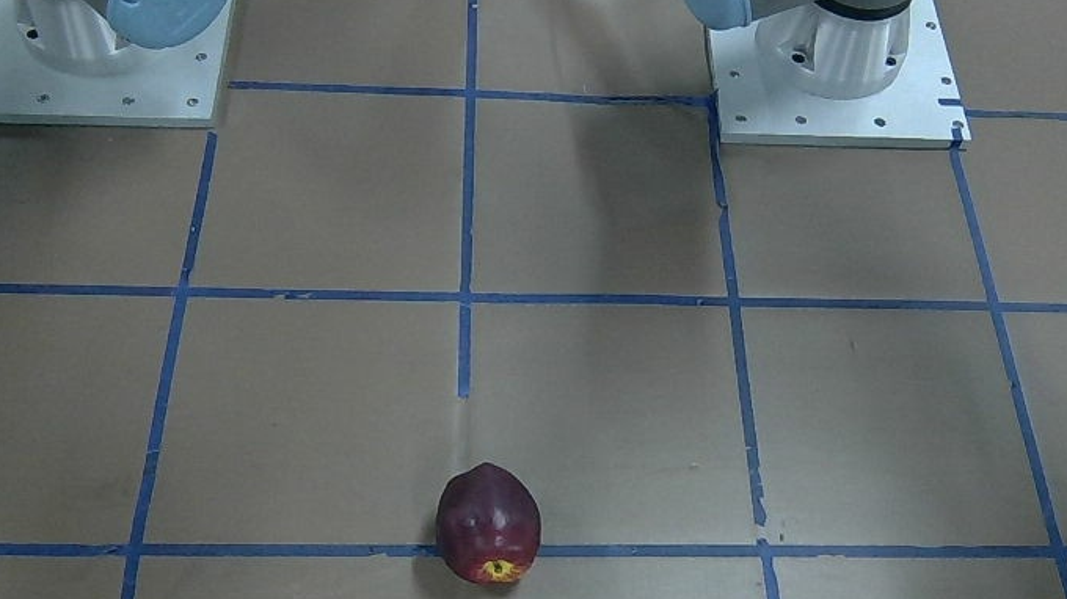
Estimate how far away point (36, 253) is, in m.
0.98
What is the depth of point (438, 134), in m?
1.06
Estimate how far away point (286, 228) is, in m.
1.00
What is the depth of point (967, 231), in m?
1.04
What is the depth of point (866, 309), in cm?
98.6
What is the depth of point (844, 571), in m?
0.86
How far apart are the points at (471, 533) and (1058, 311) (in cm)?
58.2
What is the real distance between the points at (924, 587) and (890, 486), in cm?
8.6
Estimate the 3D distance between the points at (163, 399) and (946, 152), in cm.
77.5
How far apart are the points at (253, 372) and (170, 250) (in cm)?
15.5
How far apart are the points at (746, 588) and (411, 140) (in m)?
0.53
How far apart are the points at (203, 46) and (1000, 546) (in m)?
0.88
